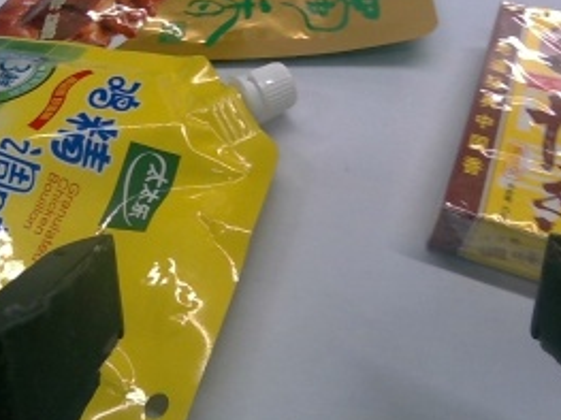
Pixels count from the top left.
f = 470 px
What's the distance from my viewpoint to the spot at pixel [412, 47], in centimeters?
around 22.6 cm
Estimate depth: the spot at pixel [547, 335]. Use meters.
around 0.085 m
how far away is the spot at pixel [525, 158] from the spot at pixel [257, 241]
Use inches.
around 3.8 in
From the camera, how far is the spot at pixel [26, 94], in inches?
around 7.3 in
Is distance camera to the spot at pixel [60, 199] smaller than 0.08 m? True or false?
false
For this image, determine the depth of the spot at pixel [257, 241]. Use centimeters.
around 16.9 cm
